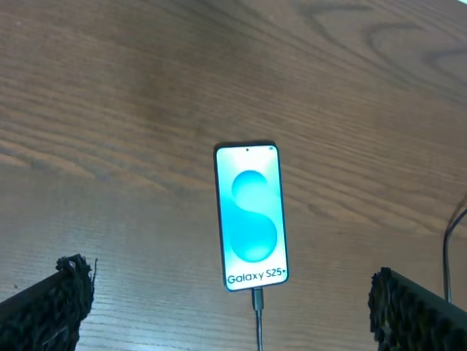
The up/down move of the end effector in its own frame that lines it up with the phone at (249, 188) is 9.6 centimeters down.
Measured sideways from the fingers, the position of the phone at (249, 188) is 2.1 centimeters right.
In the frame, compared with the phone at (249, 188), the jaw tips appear lower.
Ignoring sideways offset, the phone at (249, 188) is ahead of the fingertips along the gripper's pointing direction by 24.1 centimeters.
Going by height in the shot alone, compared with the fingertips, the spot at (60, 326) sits lower.
